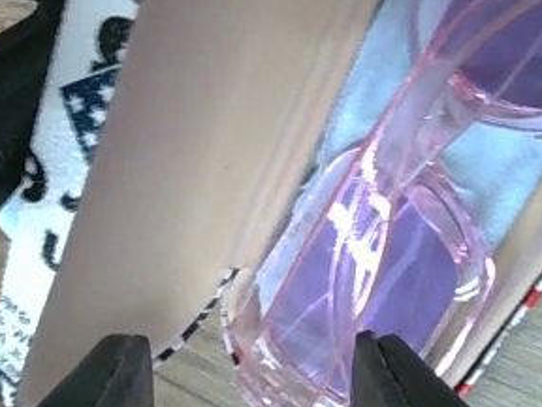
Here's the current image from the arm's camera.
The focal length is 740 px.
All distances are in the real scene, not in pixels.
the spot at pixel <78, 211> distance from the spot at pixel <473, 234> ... 8 cm
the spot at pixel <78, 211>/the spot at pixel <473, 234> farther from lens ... The spot at pixel <473, 234>
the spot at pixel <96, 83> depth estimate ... 11 cm
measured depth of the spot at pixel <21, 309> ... 13 cm
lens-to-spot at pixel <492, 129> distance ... 14 cm
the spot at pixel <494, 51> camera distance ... 13 cm
